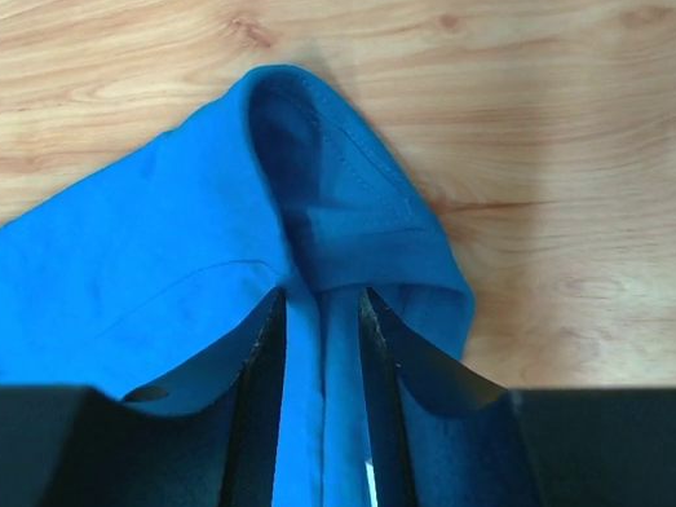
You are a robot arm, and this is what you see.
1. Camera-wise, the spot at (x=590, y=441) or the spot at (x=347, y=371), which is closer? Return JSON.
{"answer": "spot at (x=590, y=441)"}
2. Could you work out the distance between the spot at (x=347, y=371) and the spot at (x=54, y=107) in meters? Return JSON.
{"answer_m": 0.137}
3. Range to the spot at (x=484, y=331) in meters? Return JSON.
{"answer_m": 0.146}
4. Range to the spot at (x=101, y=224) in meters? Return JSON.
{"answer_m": 0.176}
